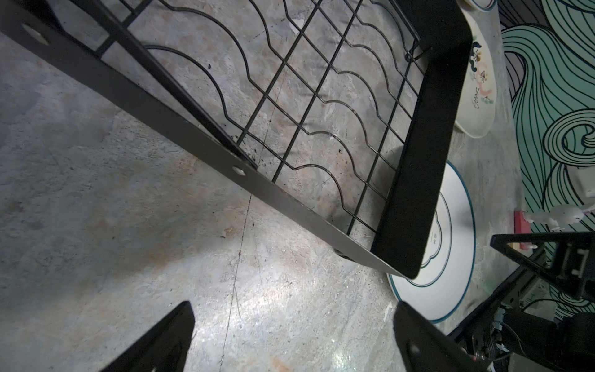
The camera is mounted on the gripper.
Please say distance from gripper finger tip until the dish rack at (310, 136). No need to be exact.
0.15 m in a straight line.
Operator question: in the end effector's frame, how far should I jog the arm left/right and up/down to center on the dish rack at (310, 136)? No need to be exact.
You'd move 0.02 m to the right and 0.04 m up.
